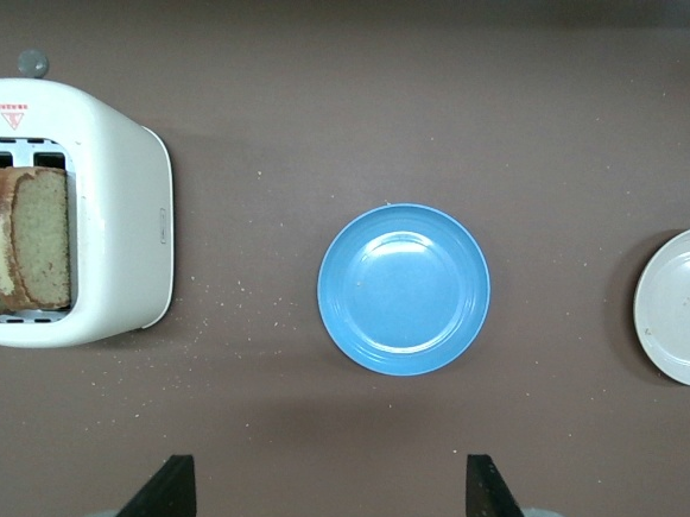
1. do i go right to grab the bread slice near (26, 238)?
no
2. Determine how far the end effector tips are from the blue plate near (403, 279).
It's 39.3 centimetres.
3. relative position of the white toaster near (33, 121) wrt fingertips in gripper coords
Estimate: 25.3 centimetres left, 17.9 centimetres up and 21.8 centimetres forward.
4. What is the projected distance from the fingertips to the bread slice near (26, 238) along the approach direction?
Around 16.2 centimetres forward.
